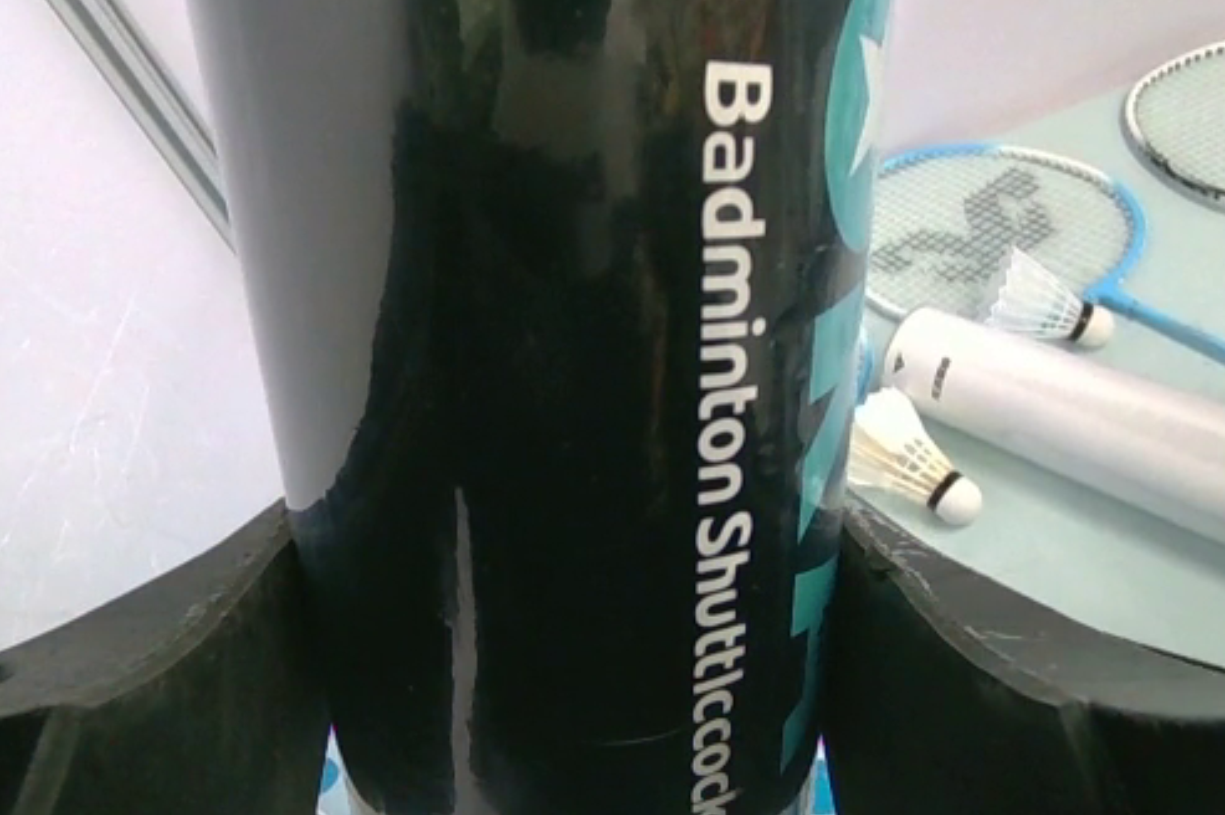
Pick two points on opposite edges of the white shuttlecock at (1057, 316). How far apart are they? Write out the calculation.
Physical span ≈ 8.0 cm
Opposite edges: (993, 281), (1104, 342)
Apparent span = √((1104 − 993)² + (342 − 281)²) = 127 px
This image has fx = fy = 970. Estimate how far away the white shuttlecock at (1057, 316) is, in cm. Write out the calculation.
Distance = focal length × physical span ÷ apparent span = 970 × 8.0 ÷ 127 = 61.1 cm
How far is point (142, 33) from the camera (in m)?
0.679
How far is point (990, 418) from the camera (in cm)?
54.9
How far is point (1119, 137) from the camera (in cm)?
74.0
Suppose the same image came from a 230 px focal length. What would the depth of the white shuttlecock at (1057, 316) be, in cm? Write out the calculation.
Distance = focal length × physical span ÷ apparent span = 230 × 8.0 ÷ 127 = 14.5 cm
